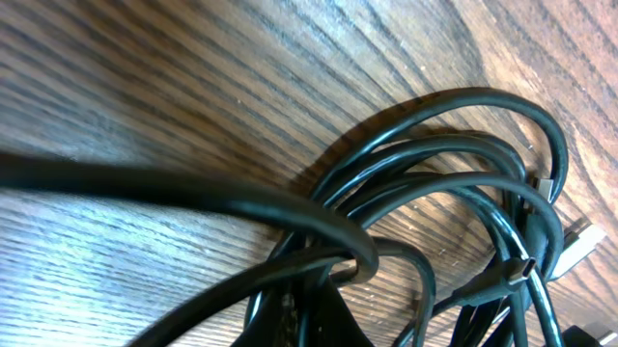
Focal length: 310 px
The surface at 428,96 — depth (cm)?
8.8 cm
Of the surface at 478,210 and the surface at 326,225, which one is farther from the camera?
the surface at 478,210
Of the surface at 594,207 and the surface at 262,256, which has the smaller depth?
the surface at 262,256
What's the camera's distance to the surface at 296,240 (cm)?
9.0 cm
